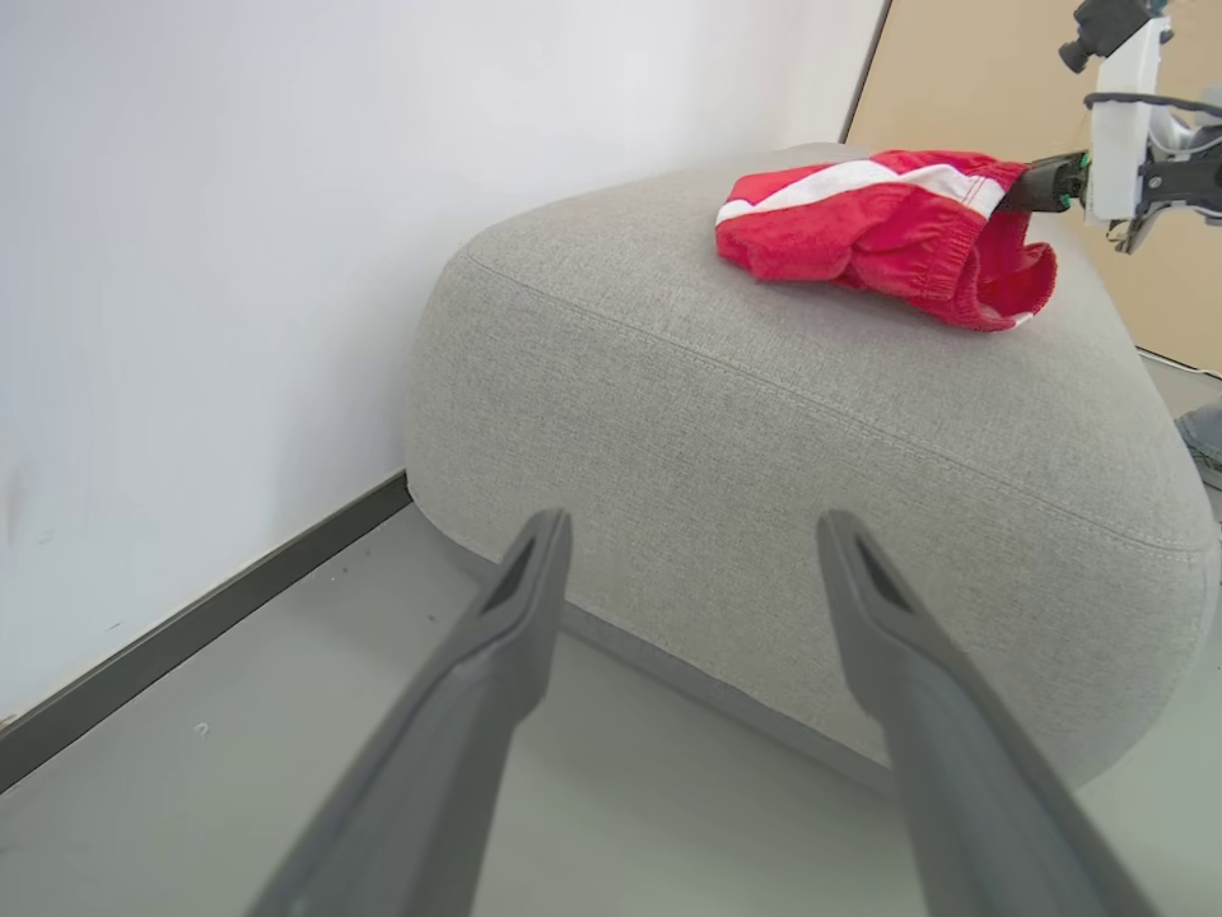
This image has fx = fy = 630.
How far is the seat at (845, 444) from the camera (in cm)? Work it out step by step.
Real size ≈ 51.0 cm
Opposite edges: (462, 248), (1209, 630)
Size in the image = √((1209 - 462)² + (630 - 248)²) = 839 px
Depth = focal length × real size / size in the image = 630 × 51.0 / 839 = 38.3 cm
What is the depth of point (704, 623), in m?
0.409
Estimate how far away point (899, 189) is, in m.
0.373
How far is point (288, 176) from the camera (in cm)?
39.4
